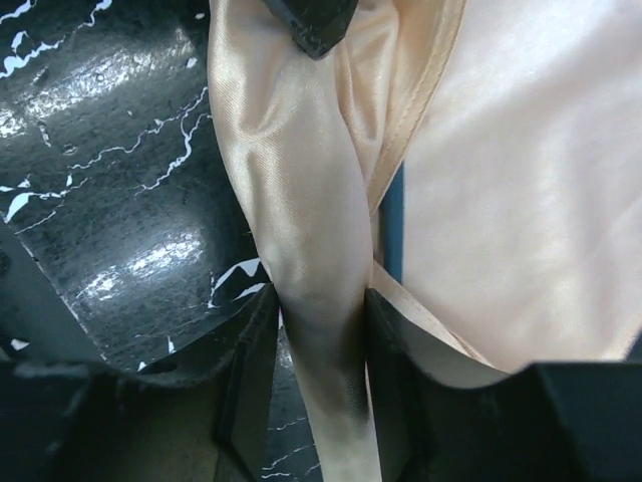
Question: Who's closer to the camera, the spot at pixel (239,159) or the spot at pixel (0,347)?
Answer: spot at pixel (239,159)

Question: What's the range from the camera to the napkin at (311,251) (cm)? Number only.
Answer: 12.7

Question: The spot at pixel (425,162) or the spot at pixel (597,260), farther from camera?
Answer: spot at pixel (597,260)

Question: Which is nearer in depth, the spot at pixel (509,28) or the spot at pixel (494,340)?
Answer: spot at pixel (509,28)

